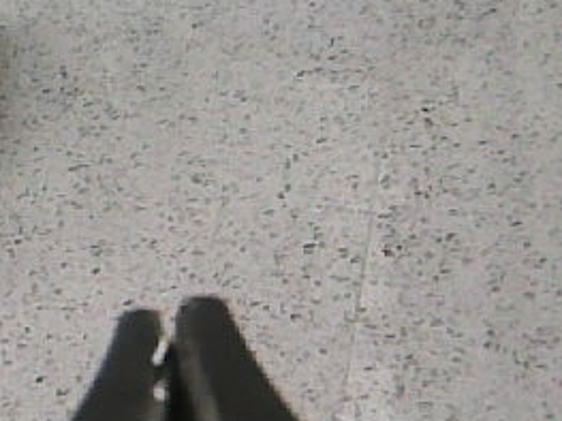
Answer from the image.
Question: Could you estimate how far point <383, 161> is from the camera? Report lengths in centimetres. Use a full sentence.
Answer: Relative to the camera, point <383, 161> sits at a depth of 33.2 centimetres.

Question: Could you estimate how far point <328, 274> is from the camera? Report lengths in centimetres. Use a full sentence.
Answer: Relative to the camera, point <328, 274> sits at a depth of 30.4 centimetres.

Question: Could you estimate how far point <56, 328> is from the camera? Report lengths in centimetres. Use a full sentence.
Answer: Relative to the camera, point <56, 328> sits at a depth of 29.9 centimetres.

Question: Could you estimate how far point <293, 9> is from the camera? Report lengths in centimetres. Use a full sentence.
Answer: Relative to the camera, point <293, 9> sits at a depth of 38.8 centimetres.

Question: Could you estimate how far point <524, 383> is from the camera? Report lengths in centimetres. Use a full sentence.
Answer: Relative to the camera, point <524, 383> sits at a depth of 27.7 centimetres.

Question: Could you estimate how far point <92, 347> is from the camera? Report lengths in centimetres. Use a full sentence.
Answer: Relative to the camera, point <92, 347> sits at a depth of 29.4 centimetres.

